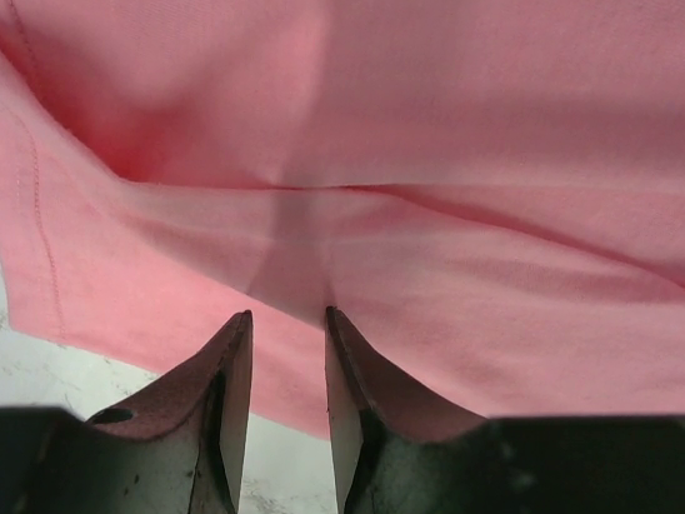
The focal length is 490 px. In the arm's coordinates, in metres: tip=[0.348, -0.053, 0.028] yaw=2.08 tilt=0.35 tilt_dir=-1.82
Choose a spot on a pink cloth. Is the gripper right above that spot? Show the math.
Pink cloth: at (433, 148)
Where the gripper would land: (295, 299)
Gap right in the image ≈ 0.034 m
Gap up in the image ≈ 0.057 m
Image right, in the arm's axes = (cos(yaw), sin(yaw)) = (cos(2.08), sin(2.08)) = (-0.487, 0.873)
Image up, in the arm's axes = (-sin(yaw), cos(yaw)) = (-0.873, -0.487)
Move = gap right × image right + gap up × image up = 0.034 × (-0.487, 0.873) + 0.057 × (-0.873, -0.487) = (-0.066, 0.002) m
New position = tip + move = (0.348, -0.053) + (-0.066, 0.002) = (0.282, -0.051) m
Distance to move = √((-0.066)² + 0.002²) = 0.066 m
Lined up (within 0.02 m)? 0.066 ≥ 0.02, so no
